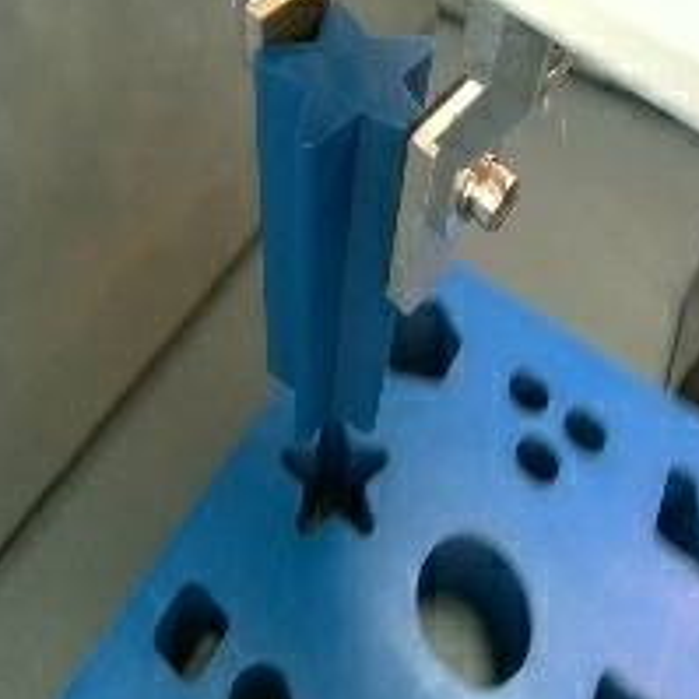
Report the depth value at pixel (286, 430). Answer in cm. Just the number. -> 24.2
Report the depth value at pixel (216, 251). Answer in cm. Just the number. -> 34.0
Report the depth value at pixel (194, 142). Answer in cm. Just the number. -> 32.8
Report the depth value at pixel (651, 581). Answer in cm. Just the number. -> 22.1
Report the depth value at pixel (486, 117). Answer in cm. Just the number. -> 11.1
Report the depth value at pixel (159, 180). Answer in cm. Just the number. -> 31.2
